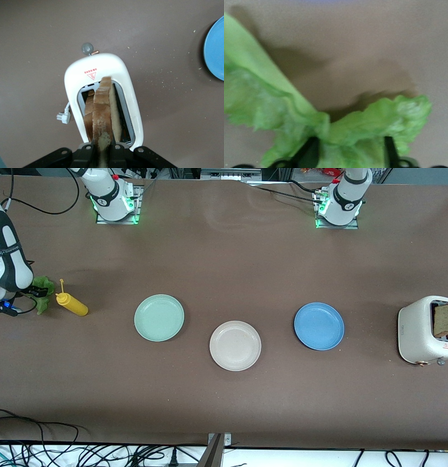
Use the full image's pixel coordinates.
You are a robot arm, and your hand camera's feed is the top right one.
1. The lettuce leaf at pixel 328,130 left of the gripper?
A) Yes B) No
A) Yes
